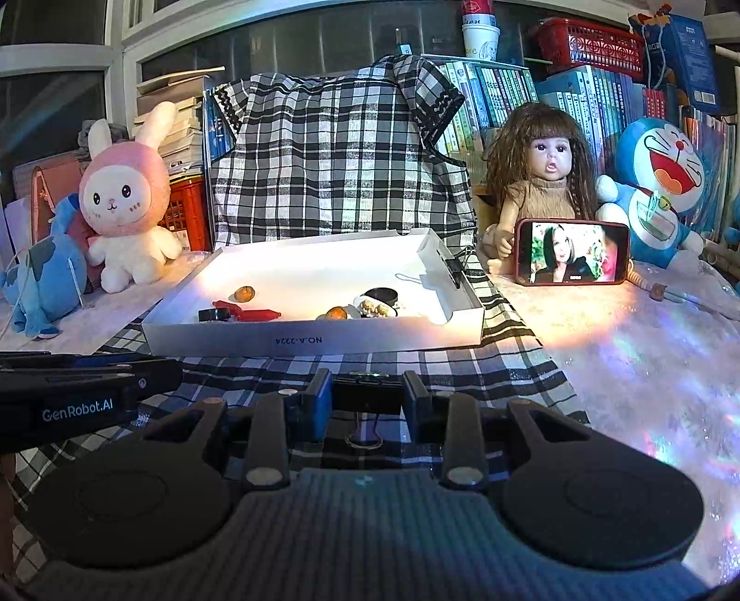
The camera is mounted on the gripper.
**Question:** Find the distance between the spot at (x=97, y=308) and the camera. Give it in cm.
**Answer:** 38.8 cm

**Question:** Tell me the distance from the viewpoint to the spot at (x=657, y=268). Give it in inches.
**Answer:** 14.3 in

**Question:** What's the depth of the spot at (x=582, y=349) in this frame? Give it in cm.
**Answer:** 25.3 cm

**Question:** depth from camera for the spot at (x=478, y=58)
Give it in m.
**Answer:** 0.525 m

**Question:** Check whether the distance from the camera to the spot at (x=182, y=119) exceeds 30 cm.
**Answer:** yes

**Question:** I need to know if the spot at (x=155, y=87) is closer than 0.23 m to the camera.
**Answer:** no

